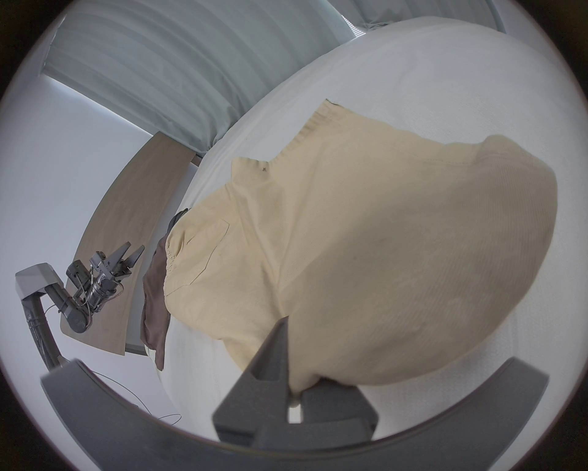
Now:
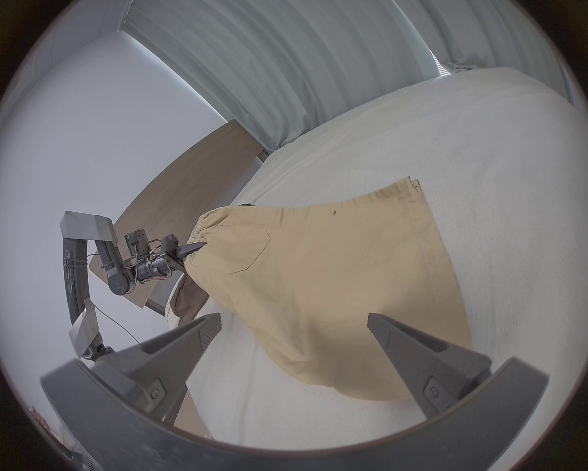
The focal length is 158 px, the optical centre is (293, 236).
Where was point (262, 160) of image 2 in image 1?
[197, 164]
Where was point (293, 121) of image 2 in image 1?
[218, 116]
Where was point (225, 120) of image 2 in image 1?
[150, 135]
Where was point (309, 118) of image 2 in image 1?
[233, 109]
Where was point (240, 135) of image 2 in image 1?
[168, 145]
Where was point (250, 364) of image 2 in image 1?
[214, 372]
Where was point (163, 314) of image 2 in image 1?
[145, 353]
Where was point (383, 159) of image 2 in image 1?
[298, 114]
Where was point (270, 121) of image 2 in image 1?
[195, 122]
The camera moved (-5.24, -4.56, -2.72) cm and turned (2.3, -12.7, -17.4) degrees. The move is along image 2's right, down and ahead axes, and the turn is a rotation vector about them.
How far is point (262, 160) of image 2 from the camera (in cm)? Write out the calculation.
Match in image 1: (197, 164)
Lens distortion: too large to triangulate
Depth by eye ≈ 131.8 cm
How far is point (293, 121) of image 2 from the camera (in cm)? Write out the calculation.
Match in image 1: (218, 116)
Lens distortion: too large to triangulate
Depth by eye ≈ 104.3 cm
